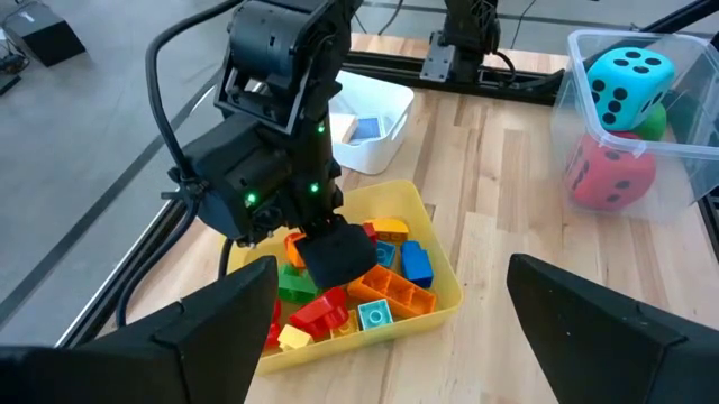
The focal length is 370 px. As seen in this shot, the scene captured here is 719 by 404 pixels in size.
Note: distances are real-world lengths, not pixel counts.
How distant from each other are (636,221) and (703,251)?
0.265 feet

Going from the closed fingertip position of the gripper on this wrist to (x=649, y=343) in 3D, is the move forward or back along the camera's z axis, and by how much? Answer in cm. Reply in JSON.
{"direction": "back", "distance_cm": 4.9}

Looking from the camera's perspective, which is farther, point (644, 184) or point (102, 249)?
point (102, 249)

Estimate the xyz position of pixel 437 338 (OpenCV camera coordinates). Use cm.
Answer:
(8.7, 15.5, 42.1)

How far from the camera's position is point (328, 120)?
294mm

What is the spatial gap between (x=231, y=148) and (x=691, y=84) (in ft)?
2.159

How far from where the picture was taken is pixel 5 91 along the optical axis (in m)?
2.404

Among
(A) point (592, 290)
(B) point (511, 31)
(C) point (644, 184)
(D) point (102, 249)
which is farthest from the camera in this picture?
(B) point (511, 31)

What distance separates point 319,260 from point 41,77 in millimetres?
3204

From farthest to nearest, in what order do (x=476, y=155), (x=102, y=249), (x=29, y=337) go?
(x=102, y=249) > (x=29, y=337) > (x=476, y=155)

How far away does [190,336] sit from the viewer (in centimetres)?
6.2

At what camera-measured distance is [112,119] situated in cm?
216.8

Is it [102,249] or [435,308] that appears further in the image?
[102,249]

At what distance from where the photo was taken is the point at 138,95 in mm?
2299

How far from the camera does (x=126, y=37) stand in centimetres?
277.5

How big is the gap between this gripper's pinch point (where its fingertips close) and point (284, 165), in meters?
0.182

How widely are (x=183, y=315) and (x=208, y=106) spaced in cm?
239.1

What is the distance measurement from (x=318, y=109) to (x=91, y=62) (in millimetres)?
3159

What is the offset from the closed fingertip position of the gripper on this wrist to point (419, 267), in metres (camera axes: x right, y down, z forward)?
(0.059, 0.057, 0.331)

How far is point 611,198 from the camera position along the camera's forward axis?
490 millimetres

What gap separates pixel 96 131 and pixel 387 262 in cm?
234.1

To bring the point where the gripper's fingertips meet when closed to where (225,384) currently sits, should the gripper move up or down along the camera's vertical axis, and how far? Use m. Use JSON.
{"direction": "down", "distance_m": 0.018}

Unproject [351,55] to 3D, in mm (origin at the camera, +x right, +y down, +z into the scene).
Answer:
(-25, -322, 778)

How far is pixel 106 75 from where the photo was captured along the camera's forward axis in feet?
8.074

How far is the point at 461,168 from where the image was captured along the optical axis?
58.3 cm

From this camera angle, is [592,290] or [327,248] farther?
[327,248]

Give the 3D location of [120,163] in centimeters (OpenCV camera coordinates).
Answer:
(-129.9, -22.6, 193.5)
